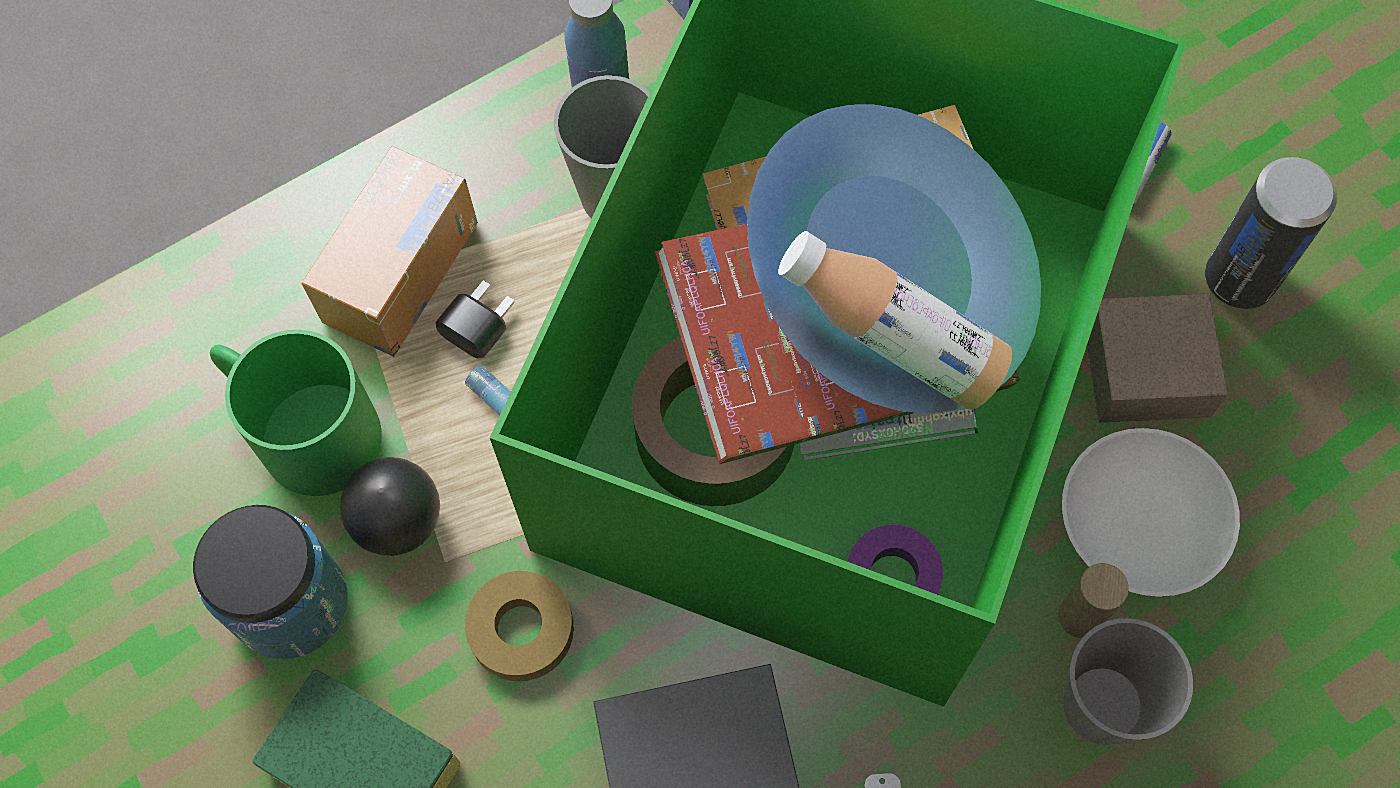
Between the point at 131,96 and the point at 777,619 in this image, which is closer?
the point at 777,619

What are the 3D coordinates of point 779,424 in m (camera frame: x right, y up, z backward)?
(0.049, -0.019, -1.023)

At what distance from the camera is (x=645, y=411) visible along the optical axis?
3.702 ft

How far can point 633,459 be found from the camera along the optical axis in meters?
1.166

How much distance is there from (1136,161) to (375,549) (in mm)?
555

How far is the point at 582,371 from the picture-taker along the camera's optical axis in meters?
1.092

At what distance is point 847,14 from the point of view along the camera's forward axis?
3.735 feet

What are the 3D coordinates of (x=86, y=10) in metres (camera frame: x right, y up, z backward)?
(-0.850, 0.532, -2.296)

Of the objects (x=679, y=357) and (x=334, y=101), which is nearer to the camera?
(x=679, y=357)

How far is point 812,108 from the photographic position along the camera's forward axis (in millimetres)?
1261

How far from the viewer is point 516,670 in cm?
109.4

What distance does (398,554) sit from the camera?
111.7 cm

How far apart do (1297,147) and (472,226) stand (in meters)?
0.628

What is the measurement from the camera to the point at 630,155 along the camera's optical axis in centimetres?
101.6

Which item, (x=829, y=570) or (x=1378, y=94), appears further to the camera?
(x=1378, y=94)

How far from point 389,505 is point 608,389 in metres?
0.186

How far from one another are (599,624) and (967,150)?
402 millimetres

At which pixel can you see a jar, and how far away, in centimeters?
(270, 581), 103.1 centimeters
